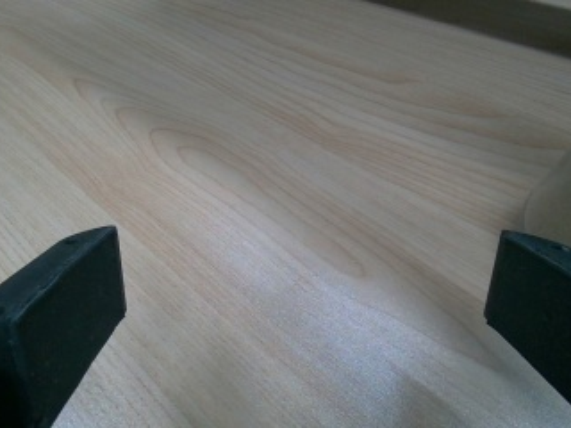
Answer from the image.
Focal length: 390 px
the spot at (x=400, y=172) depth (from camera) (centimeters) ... 19.1
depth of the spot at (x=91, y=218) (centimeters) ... 16.6
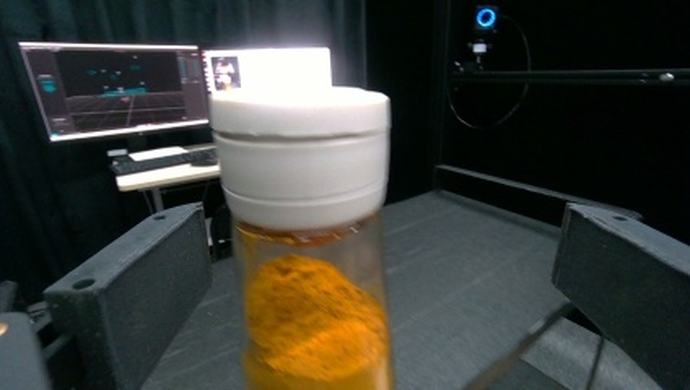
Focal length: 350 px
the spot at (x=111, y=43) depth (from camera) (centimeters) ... 135.5
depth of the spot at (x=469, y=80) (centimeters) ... 124.9
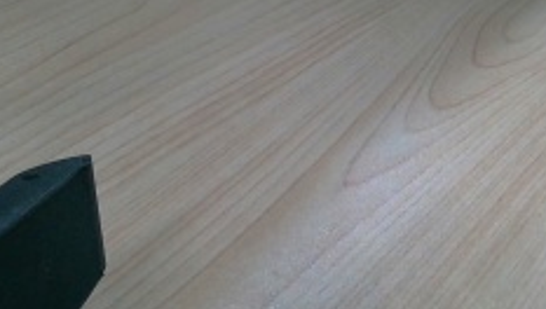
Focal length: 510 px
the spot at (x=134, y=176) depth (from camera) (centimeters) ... 15.9
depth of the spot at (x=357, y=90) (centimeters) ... 18.3
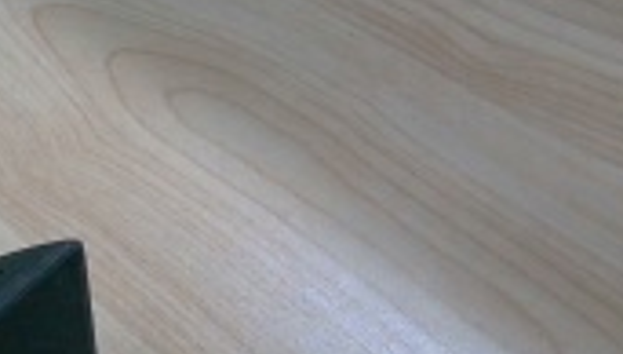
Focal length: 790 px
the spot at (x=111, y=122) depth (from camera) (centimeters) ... 19.5
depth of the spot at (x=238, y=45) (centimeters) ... 21.3
